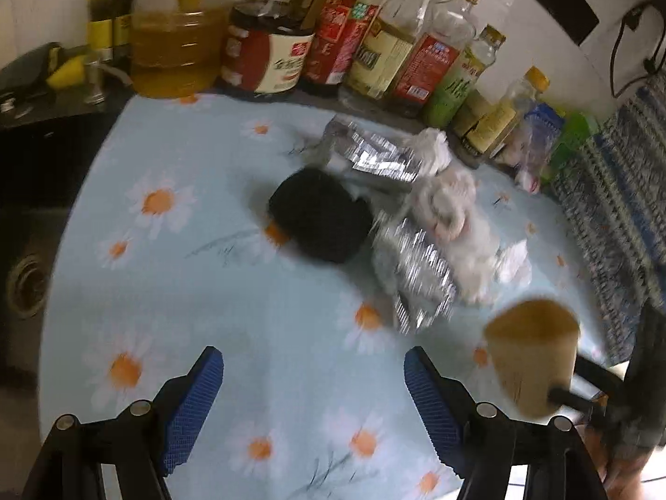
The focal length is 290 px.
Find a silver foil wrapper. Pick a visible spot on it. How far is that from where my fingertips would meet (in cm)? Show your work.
Where the fingertips would meet: at (315, 352), depth ≈ 13.1 cm
Silver foil wrapper: at (412, 269), depth ≈ 20.3 cm
Forward = object depth − fingertip depth = 20.3 − 13.1 = 7.2 cm
Right of the fingertips ≈ 7.0 cm
Down from the fingertips ≈ -4.0 cm
Distance = √(forward² + right² + down²) = √(7.2² + 7.0² + (-4.0)²) = 10.8 cm
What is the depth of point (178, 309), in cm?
18.4
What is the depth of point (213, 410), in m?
0.166
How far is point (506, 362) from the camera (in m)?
0.173
